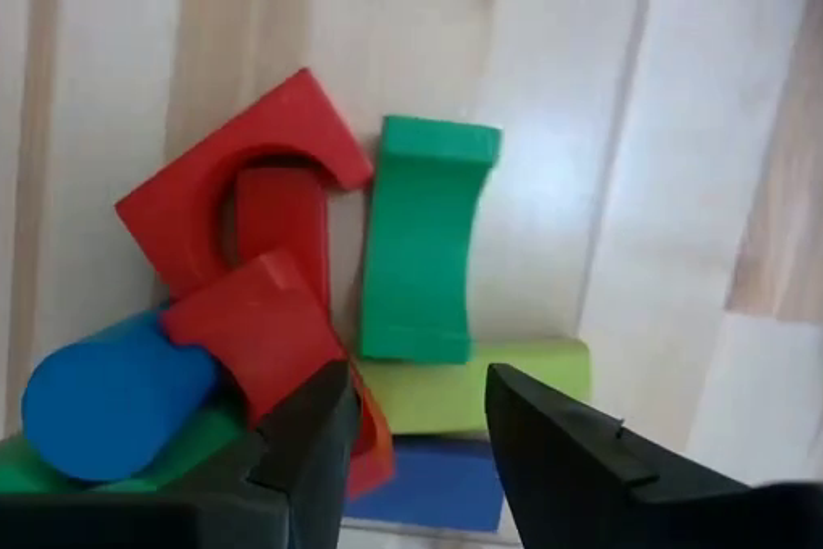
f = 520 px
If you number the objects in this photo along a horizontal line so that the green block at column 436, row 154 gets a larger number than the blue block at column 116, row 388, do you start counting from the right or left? left
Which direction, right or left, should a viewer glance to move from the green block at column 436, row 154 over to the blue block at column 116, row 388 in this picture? left
